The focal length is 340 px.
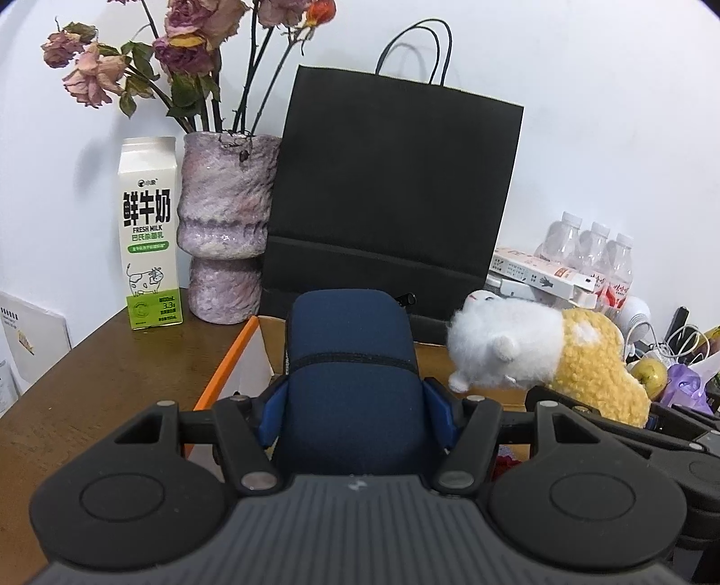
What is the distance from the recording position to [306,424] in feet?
0.38

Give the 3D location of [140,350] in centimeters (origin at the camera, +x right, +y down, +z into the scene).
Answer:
(-25.2, 5.9, 32.7)

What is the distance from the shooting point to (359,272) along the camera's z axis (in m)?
0.38

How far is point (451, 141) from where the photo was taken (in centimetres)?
31.5

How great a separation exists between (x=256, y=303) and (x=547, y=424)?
39.9cm

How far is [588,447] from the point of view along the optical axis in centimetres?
6.1

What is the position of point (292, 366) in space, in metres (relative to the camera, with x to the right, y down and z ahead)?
(-0.028, 0.029, 0.141)

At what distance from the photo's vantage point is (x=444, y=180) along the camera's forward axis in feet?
1.09

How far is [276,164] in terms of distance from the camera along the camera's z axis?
0.36 m

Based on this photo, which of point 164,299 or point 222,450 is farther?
point 164,299

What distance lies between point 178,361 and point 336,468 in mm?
293

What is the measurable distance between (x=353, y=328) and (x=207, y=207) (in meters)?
0.27

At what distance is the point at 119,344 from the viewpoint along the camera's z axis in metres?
0.33

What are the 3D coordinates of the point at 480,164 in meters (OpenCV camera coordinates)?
(0.129, -0.142, 0.318)

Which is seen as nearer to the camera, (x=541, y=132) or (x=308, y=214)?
(x=308, y=214)

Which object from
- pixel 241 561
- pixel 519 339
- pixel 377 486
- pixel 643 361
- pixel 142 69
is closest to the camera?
pixel 241 561

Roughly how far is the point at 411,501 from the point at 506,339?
12.0 cm

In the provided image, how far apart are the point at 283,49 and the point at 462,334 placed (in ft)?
1.48

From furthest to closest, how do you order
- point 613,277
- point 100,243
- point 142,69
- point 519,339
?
point 100,243
point 613,277
point 142,69
point 519,339

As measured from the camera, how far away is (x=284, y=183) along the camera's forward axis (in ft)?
1.13

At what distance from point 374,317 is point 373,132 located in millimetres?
241

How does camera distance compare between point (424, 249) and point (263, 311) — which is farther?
point (263, 311)

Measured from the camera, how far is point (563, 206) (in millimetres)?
434
